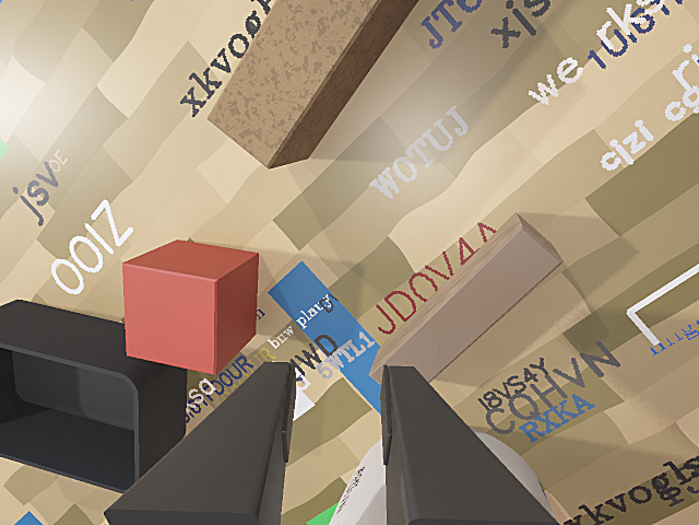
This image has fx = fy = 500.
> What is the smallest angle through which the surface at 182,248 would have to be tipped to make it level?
90 deg
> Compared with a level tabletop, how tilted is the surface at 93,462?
90 deg
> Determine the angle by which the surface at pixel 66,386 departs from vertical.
90 deg
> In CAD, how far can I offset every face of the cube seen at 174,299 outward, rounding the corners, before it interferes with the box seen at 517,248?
49mm
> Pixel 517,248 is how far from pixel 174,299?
107mm
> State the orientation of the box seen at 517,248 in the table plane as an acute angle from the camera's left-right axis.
50 deg
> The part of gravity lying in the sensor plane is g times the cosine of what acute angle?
69 deg
